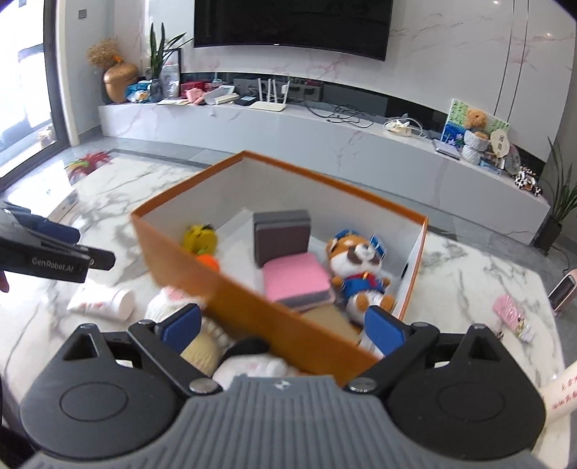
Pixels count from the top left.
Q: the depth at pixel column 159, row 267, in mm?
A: ~310 mm
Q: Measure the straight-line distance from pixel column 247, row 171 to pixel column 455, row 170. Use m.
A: ~1.261 m
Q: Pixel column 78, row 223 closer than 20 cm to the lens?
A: nope
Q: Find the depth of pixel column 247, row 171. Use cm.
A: ~43.4 cm
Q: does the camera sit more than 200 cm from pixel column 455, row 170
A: nope
